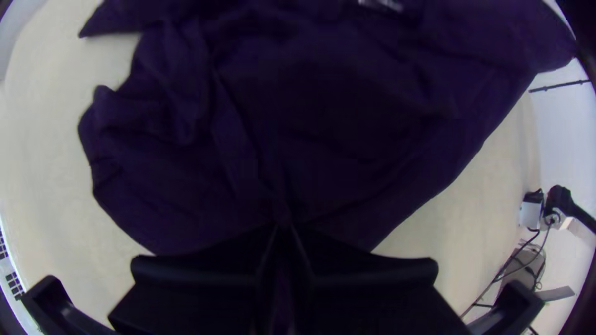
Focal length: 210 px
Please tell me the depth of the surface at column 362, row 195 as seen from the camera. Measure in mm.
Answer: 132
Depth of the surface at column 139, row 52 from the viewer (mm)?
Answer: 120
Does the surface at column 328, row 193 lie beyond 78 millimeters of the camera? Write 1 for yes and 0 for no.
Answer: 1
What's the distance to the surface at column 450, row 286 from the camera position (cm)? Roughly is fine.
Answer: 18
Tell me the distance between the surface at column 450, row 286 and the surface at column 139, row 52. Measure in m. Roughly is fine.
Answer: 0.42
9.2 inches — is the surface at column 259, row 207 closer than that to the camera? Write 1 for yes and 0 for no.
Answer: 1
